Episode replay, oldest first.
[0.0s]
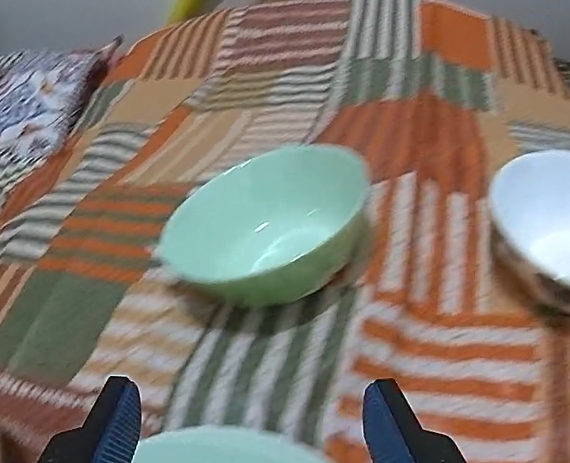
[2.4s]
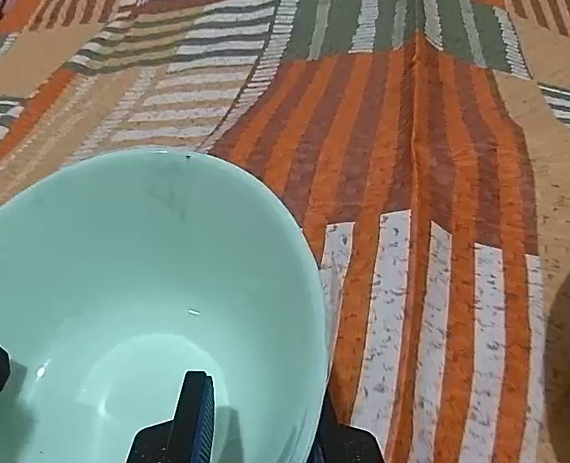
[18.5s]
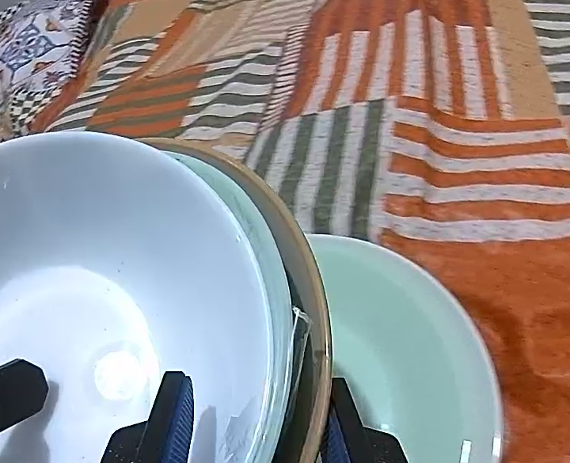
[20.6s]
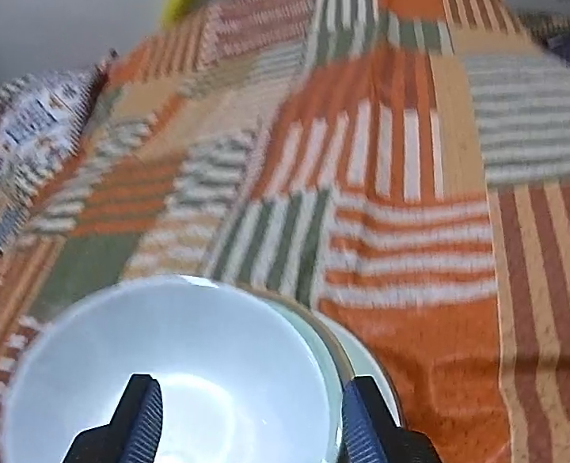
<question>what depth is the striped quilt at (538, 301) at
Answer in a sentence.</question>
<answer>The range from the camera to the striped quilt at (538, 301) is 10.2 inches.</answer>
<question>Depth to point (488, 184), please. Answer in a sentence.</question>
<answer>The image puts point (488, 184) at a depth of 13.7 inches.</answer>
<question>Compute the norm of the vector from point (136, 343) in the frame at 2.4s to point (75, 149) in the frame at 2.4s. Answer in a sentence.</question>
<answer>From point (136, 343) in the frame at 2.4s to point (75, 149) in the frame at 2.4s it is 8.1 inches.</answer>
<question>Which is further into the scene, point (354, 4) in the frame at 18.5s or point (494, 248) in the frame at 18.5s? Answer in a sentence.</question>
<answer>Of the pair point (354, 4) in the frame at 18.5s and point (494, 248) in the frame at 18.5s, the one farther out is point (354, 4) in the frame at 18.5s.</answer>
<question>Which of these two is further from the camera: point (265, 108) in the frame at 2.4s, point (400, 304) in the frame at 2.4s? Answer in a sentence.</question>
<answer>Comparing point (265, 108) in the frame at 2.4s with point (400, 304) in the frame at 2.4s, the object at greater depth is point (265, 108) in the frame at 2.4s.</answer>
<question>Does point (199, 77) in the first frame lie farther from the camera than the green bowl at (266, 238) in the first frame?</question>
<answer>yes</answer>
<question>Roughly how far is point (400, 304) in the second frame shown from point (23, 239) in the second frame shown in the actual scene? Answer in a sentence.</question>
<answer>Between point (400, 304) in the second frame shown and point (23, 239) in the second frame shown, the distance is 5.3 inches.</answer>
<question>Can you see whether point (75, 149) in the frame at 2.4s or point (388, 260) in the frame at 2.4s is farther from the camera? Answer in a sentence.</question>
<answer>Between point (75, 149) in the frame at 2.4s and point (388, 260) in the frame at 2.4s, the object deeper in the scene is point (75, 149) in the frame at 2.4s.</answer>
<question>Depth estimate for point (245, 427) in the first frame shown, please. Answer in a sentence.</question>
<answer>The image puts point (245, 427) in the first frame shown at a depth of 9.9 inches.</answer>
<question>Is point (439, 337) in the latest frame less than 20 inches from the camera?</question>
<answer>yes</answer>
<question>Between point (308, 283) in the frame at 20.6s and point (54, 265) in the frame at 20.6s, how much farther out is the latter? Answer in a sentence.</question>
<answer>With point (308, 283) in the frame at 20.6s set to zero depth, point (54, 265) in the frame at 20.6s sits at 5.4 inches.</answer>
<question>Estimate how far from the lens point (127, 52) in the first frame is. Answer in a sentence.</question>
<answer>The scene depth at point (127, 52) in the first frame is 32.6 inches.</answer>
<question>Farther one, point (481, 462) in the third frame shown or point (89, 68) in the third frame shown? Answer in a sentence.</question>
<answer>Of the pair point (481, 462) in the third frame shown and point (89, 68) in the third frame shown, the one farther out is point (89, 68) in the third frame shown.</answer>
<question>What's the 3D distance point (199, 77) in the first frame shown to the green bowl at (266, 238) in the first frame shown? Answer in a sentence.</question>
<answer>A straight line from point (199, 77) in the first frame shown to the green bowl at (266, 238) in the first frame shown would be 16.7 inches long.</answer>
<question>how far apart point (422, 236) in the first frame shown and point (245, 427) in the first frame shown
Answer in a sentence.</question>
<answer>A string stretched from point (422, 236) in the first frame shown to point (245, 427) in the first frame shown would measure 6.9 inches.</answer>
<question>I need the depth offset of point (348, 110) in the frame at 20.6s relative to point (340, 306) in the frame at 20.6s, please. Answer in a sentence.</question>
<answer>Behind point (340, 306) in the frame at 20.6s, at a greater camera distance, sits point (348, 110) in the frame at 20.6s, by 5.9 inches.</answer>
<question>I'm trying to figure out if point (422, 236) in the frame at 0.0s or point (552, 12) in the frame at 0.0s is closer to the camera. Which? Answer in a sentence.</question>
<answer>Between point (422, 236) in the frame at 0.0s and point (552, 12) in the frame at 0.0s, the one closer to the camera is point (422, 236) in the frame at 0.0s.</answer>
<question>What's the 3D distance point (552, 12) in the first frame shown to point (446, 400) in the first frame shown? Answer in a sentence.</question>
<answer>The straight-line distance between point (552, 12) in the first frame shown and point (446, 400) in the first frame shown is 64.7 inches.</answer>
